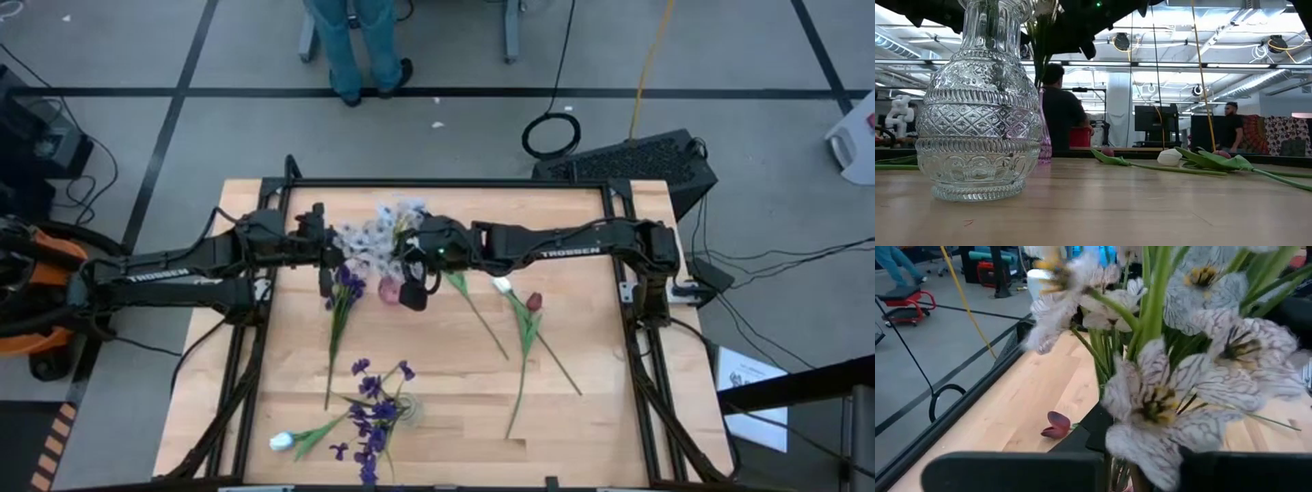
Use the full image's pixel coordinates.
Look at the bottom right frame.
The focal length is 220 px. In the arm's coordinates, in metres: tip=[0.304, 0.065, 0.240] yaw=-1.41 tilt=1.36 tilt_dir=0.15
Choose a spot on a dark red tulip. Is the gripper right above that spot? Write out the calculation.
Dark red tulip: pixel (1056, 425)
Where the gripper would land: (1115, 410)
Error right in the picture ~ -0.068 m
Error up in the picture ~ 0.188 m (as if seen from straight overhead; perspective puts the point's pixel below the landing spot)
Picture right, in the arm's axes = (cos(yaw), sin(yaw)) = (cos(-1.41), sin(-1.41)) = (0.160, -0.987)
Picture up, in the arm's axes = (-sin(yaw), cos(yaw)) = (0.987, 0.160)
Move = error right * picture right + error up * picture up = -0.068 * (0.160, -0.987) + 0.188 * (0.987, 0.160) = (0.175, 0.097) m
Goal = tip + move = (0.304, 0.065) + (0.175, 0.097) = (0.479, 0.162) m
Length of the move = sqrt(0.175**2 + 0.097**2) = 0.200 m
Lined up (within 0.02 m)? 0.200 >= 0.02, so no
